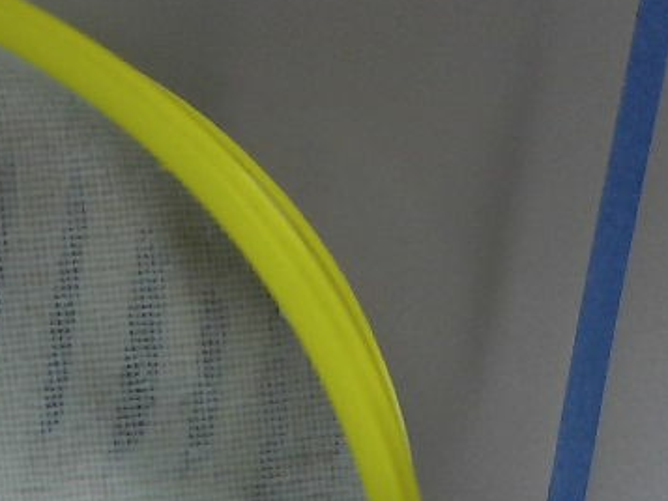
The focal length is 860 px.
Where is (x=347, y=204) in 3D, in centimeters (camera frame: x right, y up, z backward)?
(0.3, 1.2, -22.2)

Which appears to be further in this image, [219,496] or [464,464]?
[464,464]

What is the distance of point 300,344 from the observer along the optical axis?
177 millimetres

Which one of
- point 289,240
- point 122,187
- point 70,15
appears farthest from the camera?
point 70,15

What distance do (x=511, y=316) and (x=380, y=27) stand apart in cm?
8.2

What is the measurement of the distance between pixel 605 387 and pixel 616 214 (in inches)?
1.79

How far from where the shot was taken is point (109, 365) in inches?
7.34

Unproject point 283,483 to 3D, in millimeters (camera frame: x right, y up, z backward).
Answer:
(-10, -49, -180)

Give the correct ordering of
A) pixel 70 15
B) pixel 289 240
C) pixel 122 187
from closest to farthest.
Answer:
pixel 289 240 → pixel 122 187 → pixel 70 15

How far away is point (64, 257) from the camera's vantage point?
18.2 cm

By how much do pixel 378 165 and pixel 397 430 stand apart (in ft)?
0.35

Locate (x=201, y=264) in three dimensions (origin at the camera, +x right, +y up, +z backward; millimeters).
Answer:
(-27, -3, -178)

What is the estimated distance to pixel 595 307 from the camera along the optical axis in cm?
22.4

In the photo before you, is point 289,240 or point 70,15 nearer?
point 289,240

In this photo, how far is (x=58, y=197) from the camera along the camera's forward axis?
7.02 inches

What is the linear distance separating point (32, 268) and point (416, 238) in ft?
0.31

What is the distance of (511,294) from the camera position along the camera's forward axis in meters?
0.22

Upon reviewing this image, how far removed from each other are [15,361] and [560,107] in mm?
145

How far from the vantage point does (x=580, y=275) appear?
22.4 centimetres

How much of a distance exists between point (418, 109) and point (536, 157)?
0.03 meters

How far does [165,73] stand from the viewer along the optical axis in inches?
8.66

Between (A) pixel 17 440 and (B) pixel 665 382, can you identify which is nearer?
(A) pixel 17 440

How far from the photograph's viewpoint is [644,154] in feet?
0.73
